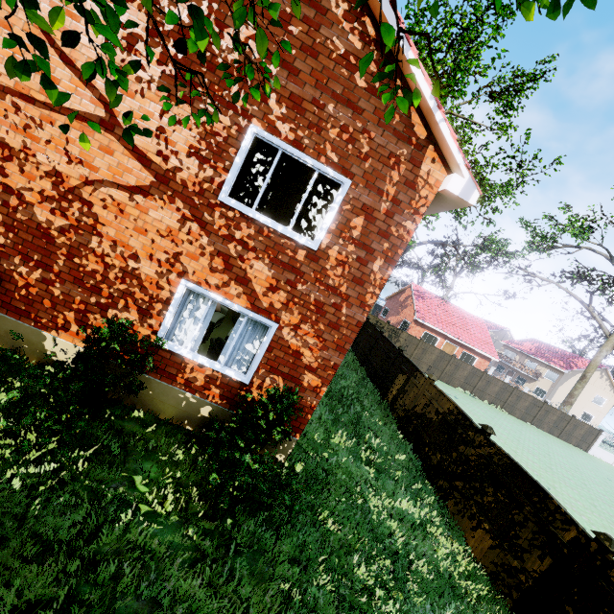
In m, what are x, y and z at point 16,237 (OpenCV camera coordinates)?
(-5.17, -1.24, 5.47)

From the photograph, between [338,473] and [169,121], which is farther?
[338,473]

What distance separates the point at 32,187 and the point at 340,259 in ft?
18.2

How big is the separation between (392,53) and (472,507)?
31.9 ft

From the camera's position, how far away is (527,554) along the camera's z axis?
5961 mm

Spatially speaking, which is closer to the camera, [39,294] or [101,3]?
[101,3]

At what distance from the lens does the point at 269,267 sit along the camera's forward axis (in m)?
5.82

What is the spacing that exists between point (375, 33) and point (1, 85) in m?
6.20

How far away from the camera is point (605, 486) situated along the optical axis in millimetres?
19688

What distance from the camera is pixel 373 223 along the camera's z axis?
5766mm

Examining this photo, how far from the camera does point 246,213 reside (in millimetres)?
5578

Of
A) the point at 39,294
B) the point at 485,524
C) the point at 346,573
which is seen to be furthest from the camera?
the point at 485,524

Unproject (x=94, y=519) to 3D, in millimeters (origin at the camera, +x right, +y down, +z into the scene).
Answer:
(-2711, 2711, 3916)

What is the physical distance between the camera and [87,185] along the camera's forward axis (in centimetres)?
537

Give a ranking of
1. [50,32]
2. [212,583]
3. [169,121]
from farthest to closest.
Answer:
[212,583]
[169,121]
[50,32]

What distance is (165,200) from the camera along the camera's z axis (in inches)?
216

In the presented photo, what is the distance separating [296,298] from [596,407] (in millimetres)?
60703

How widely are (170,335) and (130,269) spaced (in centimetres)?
144

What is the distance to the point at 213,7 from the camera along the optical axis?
4.94 metres

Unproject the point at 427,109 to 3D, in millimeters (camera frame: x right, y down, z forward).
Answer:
(2059, -3371, 5250)

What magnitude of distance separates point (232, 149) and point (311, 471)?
263 inches

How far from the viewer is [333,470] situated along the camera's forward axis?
749cm

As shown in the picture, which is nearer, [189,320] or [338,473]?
[189,320]
